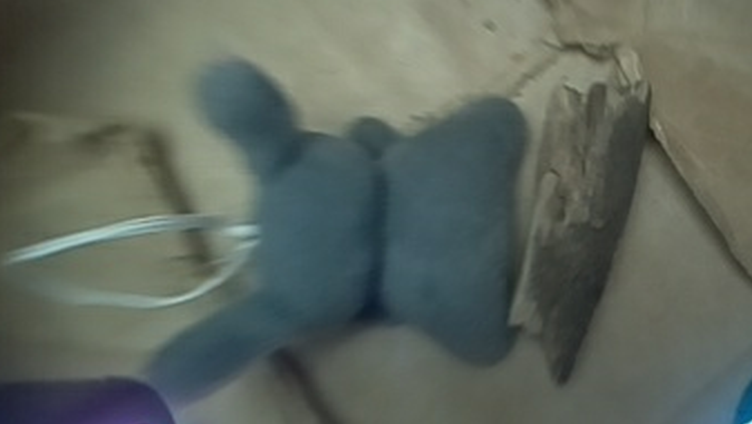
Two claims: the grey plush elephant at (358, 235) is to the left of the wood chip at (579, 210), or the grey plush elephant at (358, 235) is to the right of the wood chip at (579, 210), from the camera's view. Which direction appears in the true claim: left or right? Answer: left
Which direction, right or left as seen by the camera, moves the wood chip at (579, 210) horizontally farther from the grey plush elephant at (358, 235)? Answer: right
